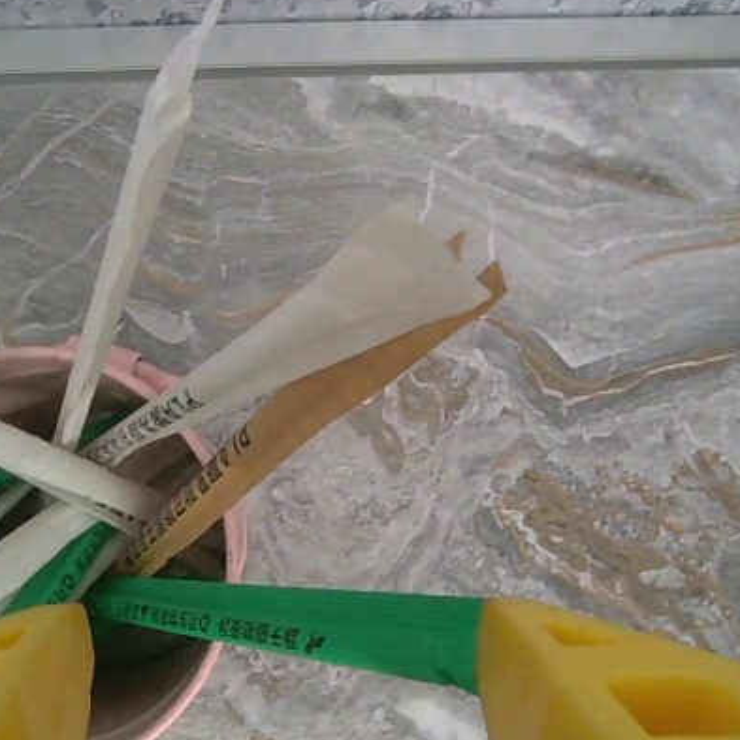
The Euclidean distance from the gripper fingertips to the pink cup located at [17, 383] is 0.109 metres.
